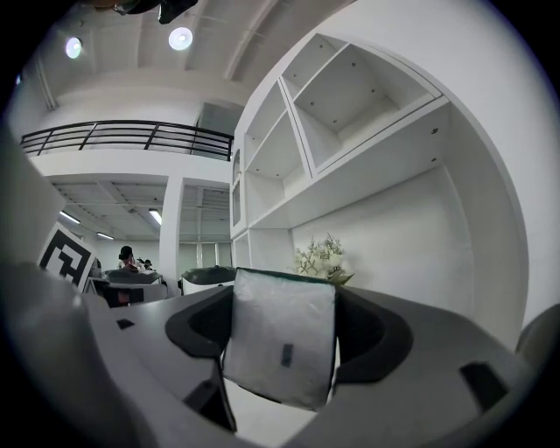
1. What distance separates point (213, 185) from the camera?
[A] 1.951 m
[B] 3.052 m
[A]
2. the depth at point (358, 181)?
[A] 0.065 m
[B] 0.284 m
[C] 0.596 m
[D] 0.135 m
[B]
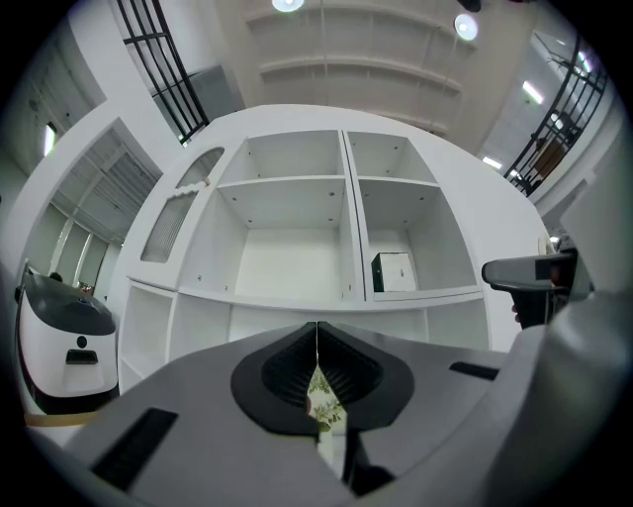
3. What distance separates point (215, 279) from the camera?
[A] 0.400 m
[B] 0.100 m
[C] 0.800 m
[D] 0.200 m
[A]
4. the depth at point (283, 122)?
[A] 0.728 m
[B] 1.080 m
[B]
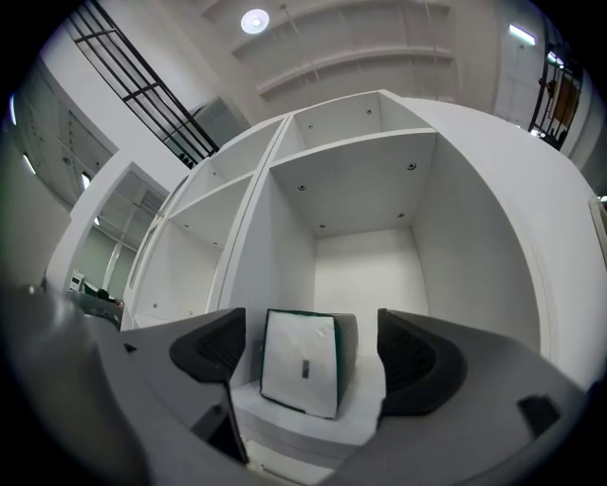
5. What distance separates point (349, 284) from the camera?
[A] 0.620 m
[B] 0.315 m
[B]
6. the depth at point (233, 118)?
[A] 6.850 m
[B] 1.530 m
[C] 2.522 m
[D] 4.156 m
[C]
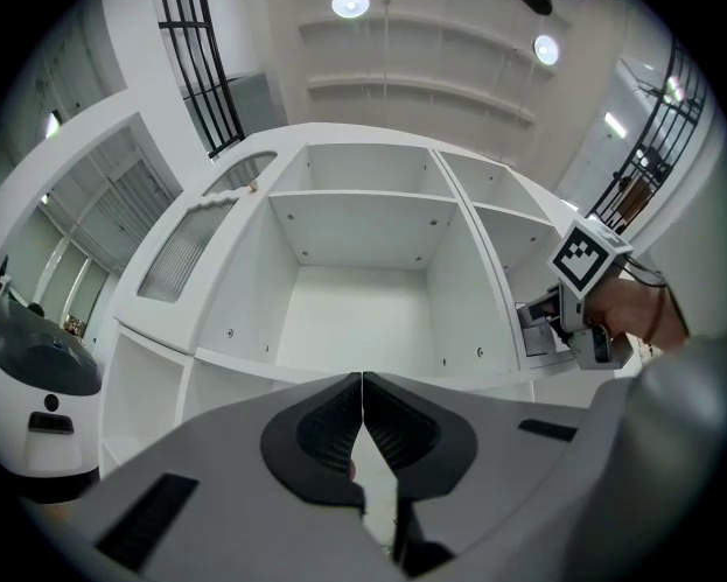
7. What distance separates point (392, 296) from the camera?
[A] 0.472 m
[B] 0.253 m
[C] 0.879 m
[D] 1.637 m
[A]
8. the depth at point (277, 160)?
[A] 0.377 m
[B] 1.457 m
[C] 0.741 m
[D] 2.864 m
[A]
